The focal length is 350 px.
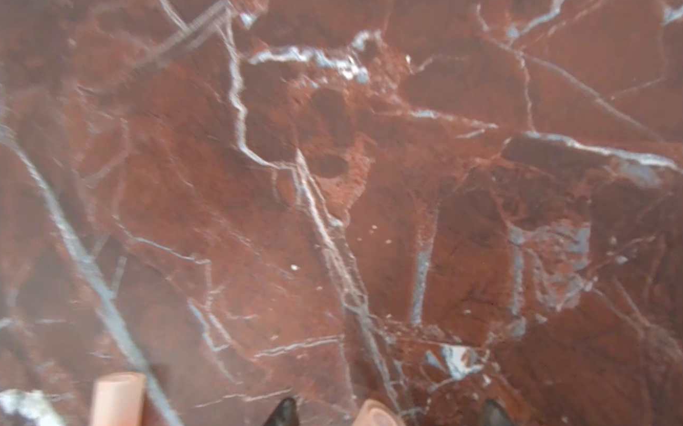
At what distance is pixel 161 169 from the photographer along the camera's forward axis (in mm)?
170

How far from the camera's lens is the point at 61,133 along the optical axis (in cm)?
19.9

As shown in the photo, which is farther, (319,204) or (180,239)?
(180,239)

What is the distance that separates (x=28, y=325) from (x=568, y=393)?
231 millimetres

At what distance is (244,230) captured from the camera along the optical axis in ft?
0.486

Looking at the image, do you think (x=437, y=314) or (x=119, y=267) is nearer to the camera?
(x=437, y=314)

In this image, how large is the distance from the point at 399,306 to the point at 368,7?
110 millimetres

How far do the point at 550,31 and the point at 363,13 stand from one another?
71 millimetres

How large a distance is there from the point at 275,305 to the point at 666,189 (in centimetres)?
13.4

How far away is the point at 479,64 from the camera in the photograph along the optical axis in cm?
12.1

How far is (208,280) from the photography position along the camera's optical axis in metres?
0.151

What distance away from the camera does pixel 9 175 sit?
209 millimetres

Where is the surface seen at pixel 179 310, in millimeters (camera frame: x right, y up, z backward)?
(-65, -37, -154)

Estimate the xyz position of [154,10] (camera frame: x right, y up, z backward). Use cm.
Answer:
(-9.1, 9.4, -18.7)

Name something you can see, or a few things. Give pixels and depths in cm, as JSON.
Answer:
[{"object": "worktop", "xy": [601, 113], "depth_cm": 10.3}]

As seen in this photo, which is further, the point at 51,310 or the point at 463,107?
the point at 51,310

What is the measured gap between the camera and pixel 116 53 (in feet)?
0.632

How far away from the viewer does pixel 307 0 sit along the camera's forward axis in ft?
0.502
